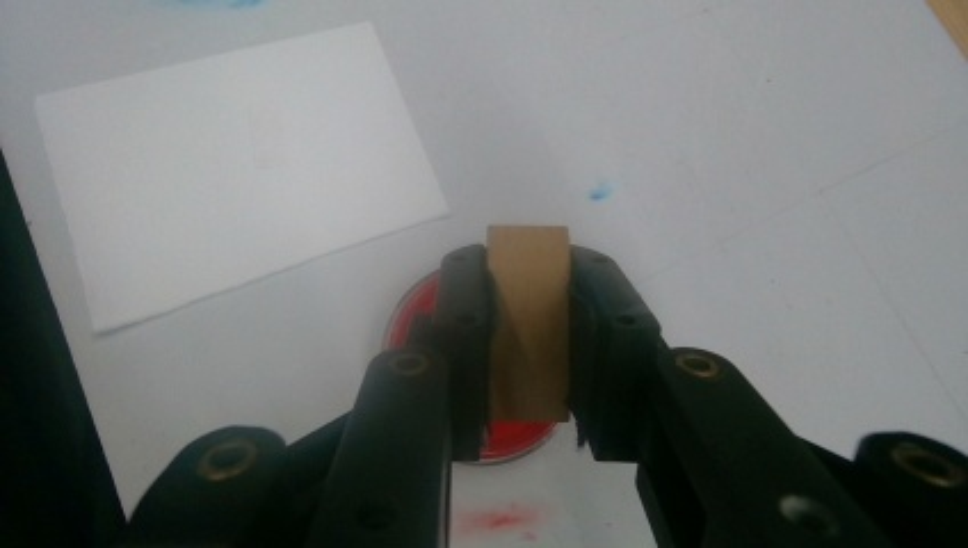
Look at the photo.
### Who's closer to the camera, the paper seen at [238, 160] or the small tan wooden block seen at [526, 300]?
The small tan wooden block is nearer the lens.

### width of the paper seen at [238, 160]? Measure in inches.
Just about 5.6 in.

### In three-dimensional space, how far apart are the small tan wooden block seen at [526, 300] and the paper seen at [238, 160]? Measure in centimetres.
I get 17.1 cm.

